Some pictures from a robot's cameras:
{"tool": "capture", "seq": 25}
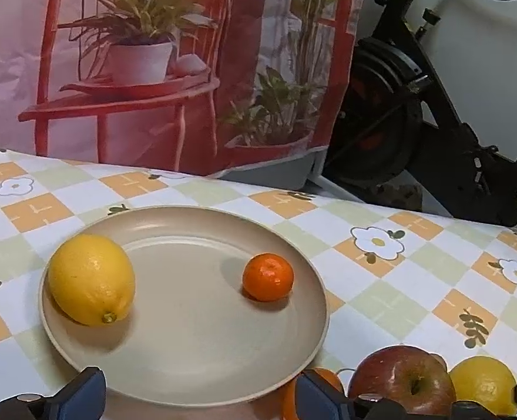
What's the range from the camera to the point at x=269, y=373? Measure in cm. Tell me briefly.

About 25.9 cm from the camera.

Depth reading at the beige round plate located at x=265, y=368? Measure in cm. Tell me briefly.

It's about 26.6 cm away.

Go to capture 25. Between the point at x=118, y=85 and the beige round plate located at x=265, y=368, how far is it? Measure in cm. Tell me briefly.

The distance is about 69.3 cm.

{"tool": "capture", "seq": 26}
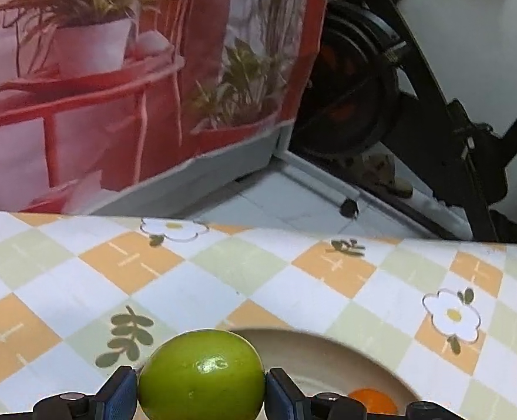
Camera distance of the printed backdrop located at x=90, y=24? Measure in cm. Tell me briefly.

58.8 cm from the camera.

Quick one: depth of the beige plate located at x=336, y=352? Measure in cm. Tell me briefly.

Approximately 24.3 cm.

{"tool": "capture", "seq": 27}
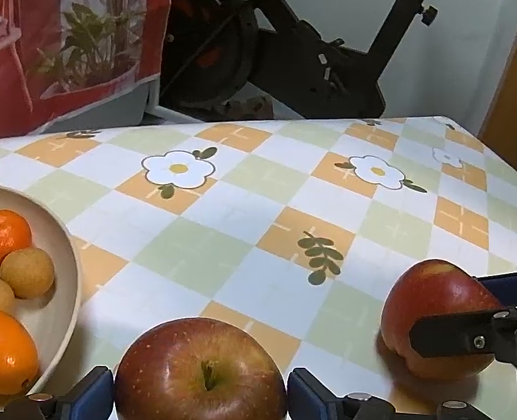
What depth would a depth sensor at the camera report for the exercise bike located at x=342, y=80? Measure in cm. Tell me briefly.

The camera is 119.0 cm from the exercise bike located at x=342, y=80.

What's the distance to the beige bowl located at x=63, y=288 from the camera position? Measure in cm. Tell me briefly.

Depth: 20.7 cm.

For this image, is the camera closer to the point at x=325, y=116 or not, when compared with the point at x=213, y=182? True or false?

false

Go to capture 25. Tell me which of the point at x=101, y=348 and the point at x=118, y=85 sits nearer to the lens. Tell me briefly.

The closer one is the point at x=101, y=348.

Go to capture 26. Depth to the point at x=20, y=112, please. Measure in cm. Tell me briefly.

It's 56.5 cm away.

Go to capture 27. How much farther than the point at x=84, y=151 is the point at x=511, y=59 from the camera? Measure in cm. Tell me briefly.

The gap is 35.8 cm.

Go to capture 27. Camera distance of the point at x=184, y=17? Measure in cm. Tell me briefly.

Somewhere near 124.2 cm.

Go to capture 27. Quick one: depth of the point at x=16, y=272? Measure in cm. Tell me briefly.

19.6 cm.

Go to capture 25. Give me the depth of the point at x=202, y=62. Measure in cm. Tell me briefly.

Looks like 92.2 cm.

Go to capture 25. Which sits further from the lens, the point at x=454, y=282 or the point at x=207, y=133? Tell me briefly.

Looks like the point at x=207, y=133.

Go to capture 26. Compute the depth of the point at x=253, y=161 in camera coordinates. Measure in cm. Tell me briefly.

Somewhere near 127.8 cm.

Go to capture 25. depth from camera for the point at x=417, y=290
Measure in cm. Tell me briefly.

Estimated at 37.9 cm.

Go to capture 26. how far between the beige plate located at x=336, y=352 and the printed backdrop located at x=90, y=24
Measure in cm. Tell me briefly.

That's roughly 58.2 cm.

